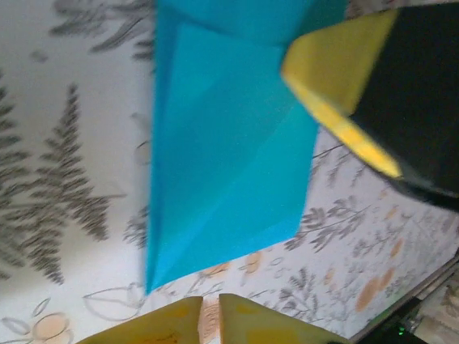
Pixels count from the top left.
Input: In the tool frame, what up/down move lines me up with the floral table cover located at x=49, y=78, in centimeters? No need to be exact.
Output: up 6 cm
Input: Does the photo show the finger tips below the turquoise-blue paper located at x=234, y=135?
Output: yep
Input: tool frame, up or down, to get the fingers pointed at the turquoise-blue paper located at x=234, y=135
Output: up
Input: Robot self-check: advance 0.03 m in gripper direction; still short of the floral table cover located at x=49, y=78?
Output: nope
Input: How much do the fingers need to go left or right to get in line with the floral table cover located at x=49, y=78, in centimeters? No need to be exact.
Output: left 4 cm
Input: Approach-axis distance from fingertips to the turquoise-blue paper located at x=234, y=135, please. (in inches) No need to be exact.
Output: ~2 in
